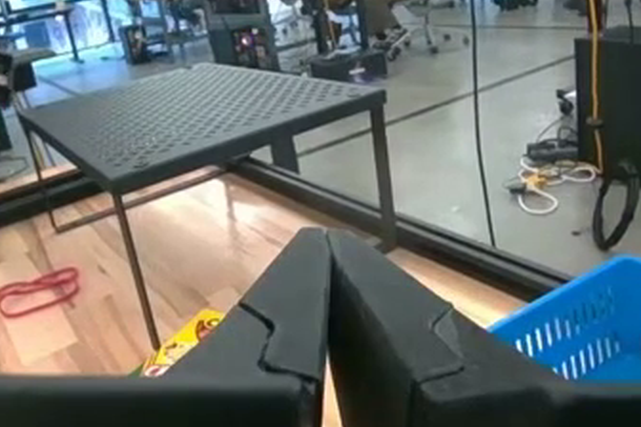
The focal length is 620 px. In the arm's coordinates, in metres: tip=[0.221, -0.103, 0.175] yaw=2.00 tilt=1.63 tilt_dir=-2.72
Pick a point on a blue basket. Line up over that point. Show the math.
Blue basket: pixel (634, 325)
Going straight down, the gripper lands: below the picture
Error right in the picture ≈ 0.163 m
Error up in the picture ≈ 0.198 m
Picture right, in the arm's axes = (cos(yaw), sin(yaw)) = (cos(2.00), sin(2.00)) = (-0.416, 0.909)
Picture up, in the arm's axes = (-sin(yaw), cos(yaw)) = (-0.909, -0.416)
Move = error right × picture right + error up × picture up = 0.163 × (-0.416, 0.909) + 0.198 × (-0.909, -0.416) = (-0.248, 0.066) m
New position = tip + move = (0.221, -0.103) + (-0.248, 0.066) = (-0.027, -0.037) m
Distance to move = √((-0.248)² + 0.066²) = 0.257 m
Lined up already (within 0.02 m)? 0.257 ≥ 0.02, so no
